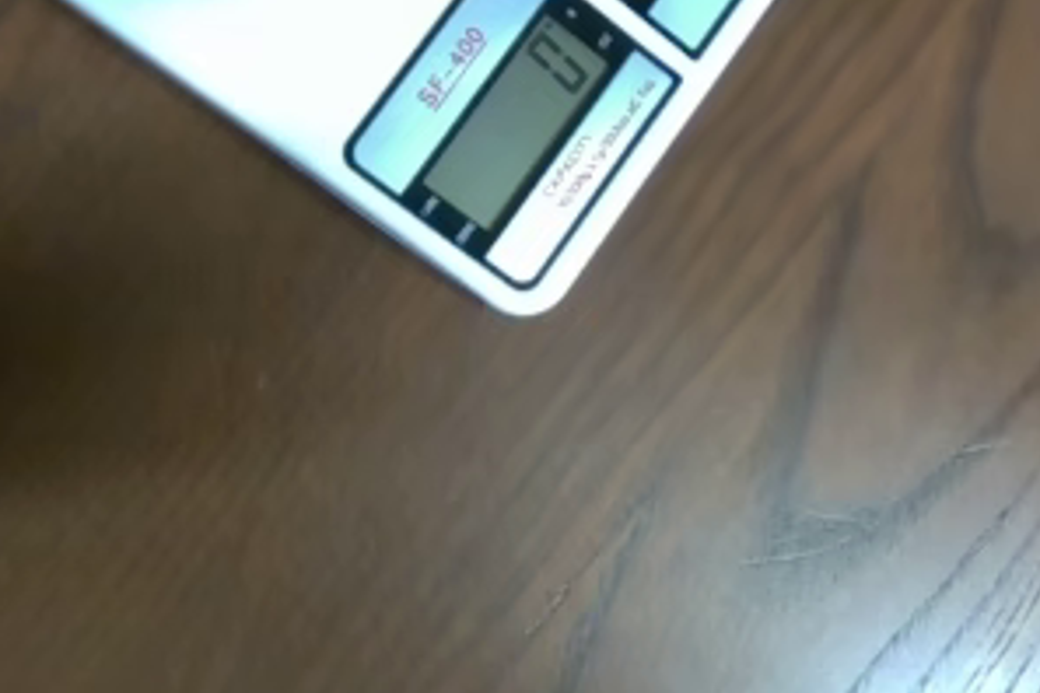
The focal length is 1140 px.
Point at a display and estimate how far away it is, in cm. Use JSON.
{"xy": [548, 82], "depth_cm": 27.7}
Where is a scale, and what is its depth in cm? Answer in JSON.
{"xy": [463, 5], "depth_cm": 27.1}
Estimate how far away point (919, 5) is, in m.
0.31
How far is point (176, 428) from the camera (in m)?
0.28
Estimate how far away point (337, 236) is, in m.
0.29
